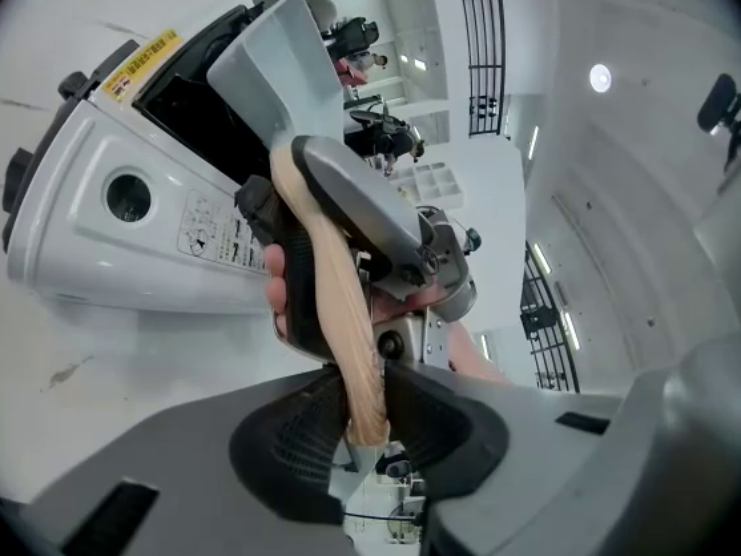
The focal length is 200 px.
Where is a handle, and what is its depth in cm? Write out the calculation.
Location: (331, 279)
Edges: (315, 298), (360, 285)
Size in the image = √((360 − 315)² + (298 − 285)²) = 47 px
Real size ≈ 2.3 cm
Distance = focal length × real size / size in the image = 200 × 2.3 / 47 = 9.8 cm
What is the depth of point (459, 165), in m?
3.016
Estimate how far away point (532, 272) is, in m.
3.553
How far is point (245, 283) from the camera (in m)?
0.133
